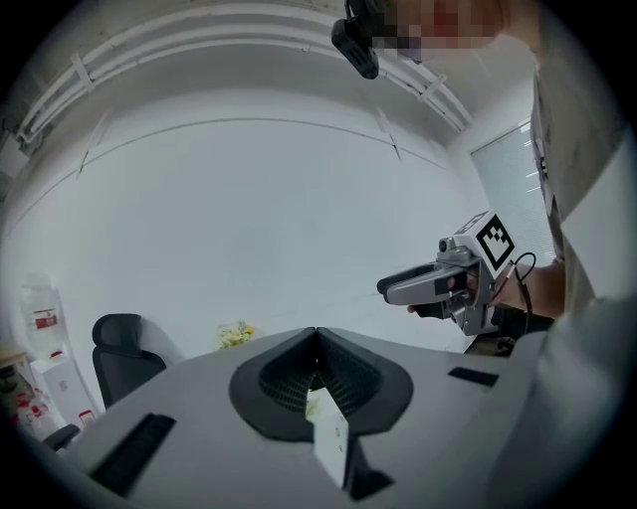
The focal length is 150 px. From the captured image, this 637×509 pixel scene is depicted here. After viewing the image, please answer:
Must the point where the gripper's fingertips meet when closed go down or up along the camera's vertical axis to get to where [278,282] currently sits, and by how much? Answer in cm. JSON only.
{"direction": "down", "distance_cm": 6.2}

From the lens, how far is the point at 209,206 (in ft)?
1.786

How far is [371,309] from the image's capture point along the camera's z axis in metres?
0.728

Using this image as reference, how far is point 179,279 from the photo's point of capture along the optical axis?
47.7 centimetres

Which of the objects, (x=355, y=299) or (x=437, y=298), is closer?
(x=437, y=298)

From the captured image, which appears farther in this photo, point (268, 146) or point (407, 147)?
point (407, 147)

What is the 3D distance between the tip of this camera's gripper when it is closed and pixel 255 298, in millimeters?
544

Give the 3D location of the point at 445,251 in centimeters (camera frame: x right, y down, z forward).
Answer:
(19.0, -0.6, 18.5)

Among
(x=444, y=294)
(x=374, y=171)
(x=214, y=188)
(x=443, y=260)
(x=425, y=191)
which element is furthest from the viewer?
(x=425, y=191)

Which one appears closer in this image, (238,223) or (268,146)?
(238,223)

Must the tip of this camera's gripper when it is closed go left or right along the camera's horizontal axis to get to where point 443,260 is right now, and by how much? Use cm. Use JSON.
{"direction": "right", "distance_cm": 17.9}

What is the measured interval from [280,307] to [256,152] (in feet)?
2.449

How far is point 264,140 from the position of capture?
2.124 feet

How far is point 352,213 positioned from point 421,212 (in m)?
0.618

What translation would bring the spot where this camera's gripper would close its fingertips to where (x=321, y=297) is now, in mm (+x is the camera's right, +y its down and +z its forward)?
(8, 137, 546)

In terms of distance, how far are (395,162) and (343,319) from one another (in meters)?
1.124

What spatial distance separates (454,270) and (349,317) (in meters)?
0.613

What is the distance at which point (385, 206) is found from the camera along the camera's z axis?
0.839 meters

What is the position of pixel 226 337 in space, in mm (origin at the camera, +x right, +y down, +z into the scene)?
(-304, 273, 414)

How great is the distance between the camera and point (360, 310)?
0.708 metres

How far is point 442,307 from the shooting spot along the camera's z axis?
0.170 m

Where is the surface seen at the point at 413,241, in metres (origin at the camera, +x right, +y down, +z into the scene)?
(0.622, -0.093, 0.886)

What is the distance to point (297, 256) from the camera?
643 mm

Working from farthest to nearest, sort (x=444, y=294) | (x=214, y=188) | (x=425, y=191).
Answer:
(x=425, y=191), (x=214, y=188), (x=444, y=294)

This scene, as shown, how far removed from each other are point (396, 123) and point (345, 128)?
2.375ft

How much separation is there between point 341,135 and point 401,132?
2.496 ft

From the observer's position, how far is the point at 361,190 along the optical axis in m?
0.794
